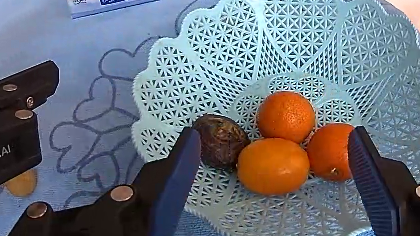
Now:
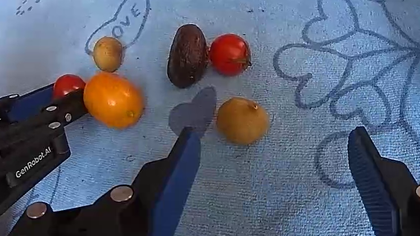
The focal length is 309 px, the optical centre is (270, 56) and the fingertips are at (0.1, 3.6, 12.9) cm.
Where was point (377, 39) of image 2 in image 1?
[124, 116]
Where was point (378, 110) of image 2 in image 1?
[110, 175]
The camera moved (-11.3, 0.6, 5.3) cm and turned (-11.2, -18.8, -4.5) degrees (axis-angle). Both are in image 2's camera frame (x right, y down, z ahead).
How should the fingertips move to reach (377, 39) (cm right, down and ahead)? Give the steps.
In image 1: (124, 116)
Lens distortion: too large to triangulate
Estimated depth: about 20.5 cm
Right of the camera: about 7.4 cm
Down from the camera: about -1.2 cm
Offset = (right, down, depth) - fingertips = (7.4, -1.2, 20.5) - (0.1, 3.6, 12.9) = (7.3, -4.8, 7.6) cm
Between the fingers? no
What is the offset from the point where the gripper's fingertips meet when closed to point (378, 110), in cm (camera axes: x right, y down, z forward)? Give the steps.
In image 1: (110, 175)
Lens distortion: too large to triangulate
Estimated depth: about 17.1 cm
Right of the camera: about 6.3 cm
Down from the camera: about 3.2 cm
Offset = (right, down, depth) - fingertips = (6.3, 3.2, 17.1) - (0.1, 3.6, 12.9) = (6.2, -0.4, 4.2) cm
Between the fingers? no
